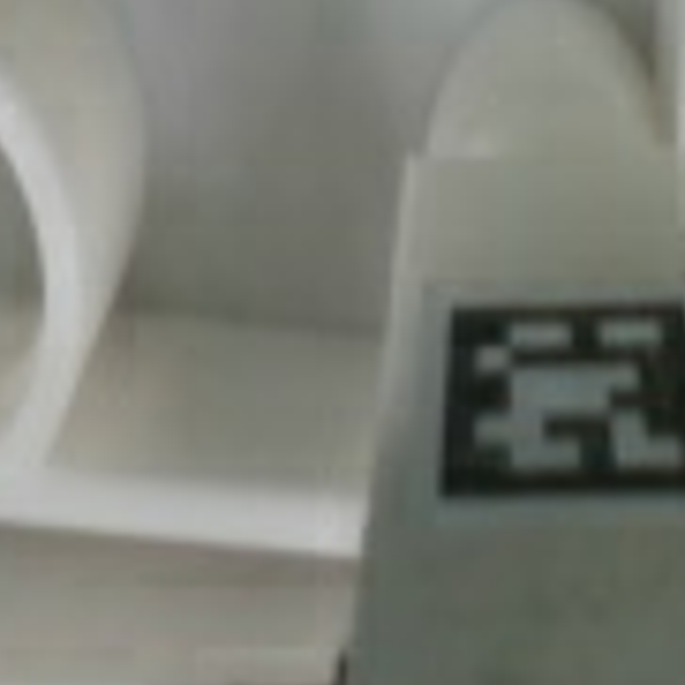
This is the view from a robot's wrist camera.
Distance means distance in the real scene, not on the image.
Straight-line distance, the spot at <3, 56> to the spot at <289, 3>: 4 cm.
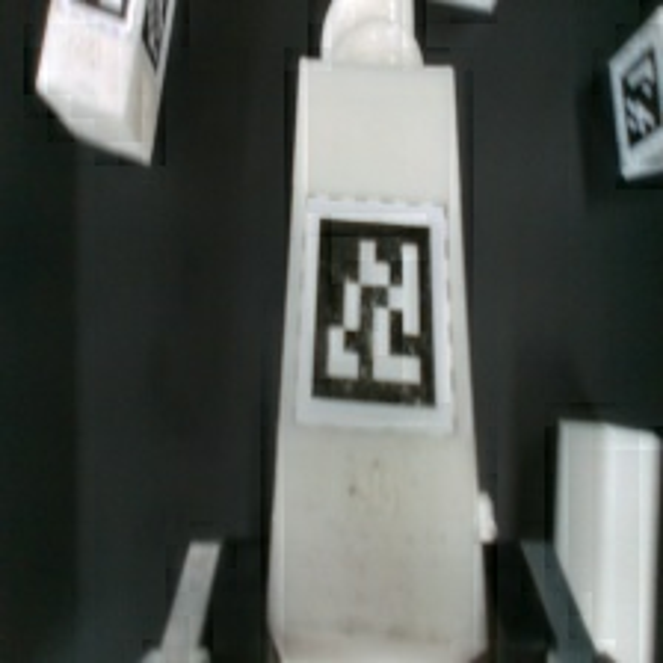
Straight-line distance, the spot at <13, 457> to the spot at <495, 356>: 20 cm.
